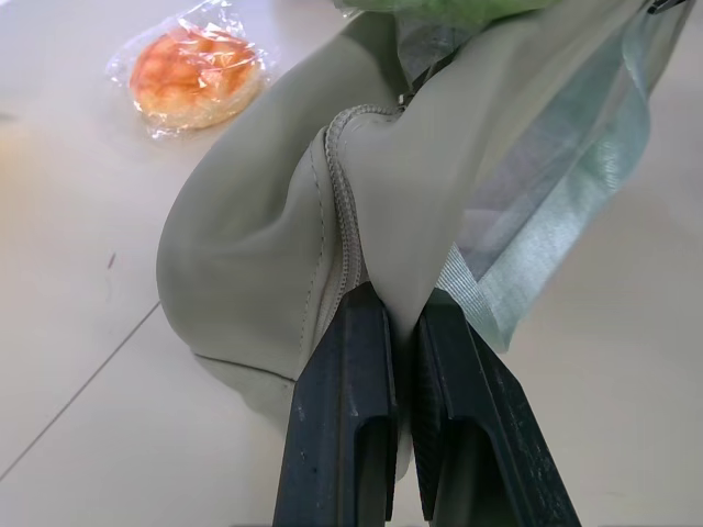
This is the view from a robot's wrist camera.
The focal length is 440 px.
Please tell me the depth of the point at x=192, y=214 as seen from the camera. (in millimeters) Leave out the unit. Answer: 112
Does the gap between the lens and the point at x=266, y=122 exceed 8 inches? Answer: Nope.
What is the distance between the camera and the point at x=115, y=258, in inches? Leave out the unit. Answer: 11
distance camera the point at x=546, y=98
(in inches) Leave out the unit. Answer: 4
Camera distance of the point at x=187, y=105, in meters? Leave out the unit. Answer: 0.30
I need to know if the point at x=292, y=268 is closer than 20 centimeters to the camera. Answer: Yep.
